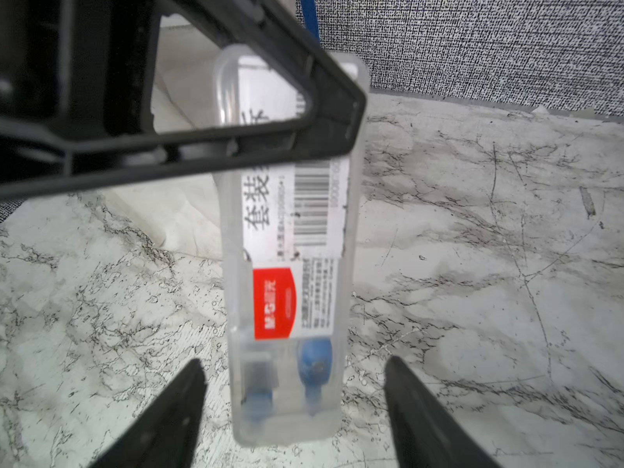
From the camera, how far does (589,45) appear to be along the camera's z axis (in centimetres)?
35.3

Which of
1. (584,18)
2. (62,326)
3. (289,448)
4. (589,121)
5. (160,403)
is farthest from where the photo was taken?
(589,121)

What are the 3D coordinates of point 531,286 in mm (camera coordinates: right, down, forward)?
(229, 51, 294)

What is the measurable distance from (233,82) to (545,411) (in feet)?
1.087

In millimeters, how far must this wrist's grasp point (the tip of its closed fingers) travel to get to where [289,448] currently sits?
195

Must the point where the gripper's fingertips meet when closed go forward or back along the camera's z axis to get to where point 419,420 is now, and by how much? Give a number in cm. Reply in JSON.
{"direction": "back", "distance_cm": 2.3}

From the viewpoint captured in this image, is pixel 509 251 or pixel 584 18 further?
pixel 584 18

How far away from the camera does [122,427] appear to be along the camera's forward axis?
0.839ft

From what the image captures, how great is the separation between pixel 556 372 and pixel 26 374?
558 mm

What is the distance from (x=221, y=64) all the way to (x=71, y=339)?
0.399 meters

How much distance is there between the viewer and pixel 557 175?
0.361m

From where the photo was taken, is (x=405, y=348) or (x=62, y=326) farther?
(x=62, y=326)

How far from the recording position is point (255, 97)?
0.067 m

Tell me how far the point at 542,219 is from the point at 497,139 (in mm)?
133

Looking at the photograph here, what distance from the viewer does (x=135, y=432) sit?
6.2 centimetres

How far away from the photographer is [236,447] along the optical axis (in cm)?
24.2

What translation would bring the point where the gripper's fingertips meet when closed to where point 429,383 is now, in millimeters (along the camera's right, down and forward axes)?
(116, 82, 161)

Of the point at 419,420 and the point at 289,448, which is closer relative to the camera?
the point at 419,420

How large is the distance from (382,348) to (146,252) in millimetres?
329

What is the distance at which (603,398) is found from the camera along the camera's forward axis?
0.801ft

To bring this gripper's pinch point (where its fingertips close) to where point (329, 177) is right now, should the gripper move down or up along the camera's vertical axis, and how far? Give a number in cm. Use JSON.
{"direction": "up", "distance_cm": 6.4}

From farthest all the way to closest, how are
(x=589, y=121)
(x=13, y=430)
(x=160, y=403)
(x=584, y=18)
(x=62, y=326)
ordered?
(x=589, y=121), (x=584, y=18), (x=62, y=326), (x=13, y=430), (x=160, y=403)

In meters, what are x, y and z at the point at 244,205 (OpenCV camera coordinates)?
(-0.021, -0.008, 0.077)

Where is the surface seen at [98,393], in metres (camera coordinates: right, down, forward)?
(-0.233, 0.162, 0.272)

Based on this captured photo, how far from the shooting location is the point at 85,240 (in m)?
0.380

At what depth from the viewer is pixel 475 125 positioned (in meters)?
0.420

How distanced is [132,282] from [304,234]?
1.161 ft
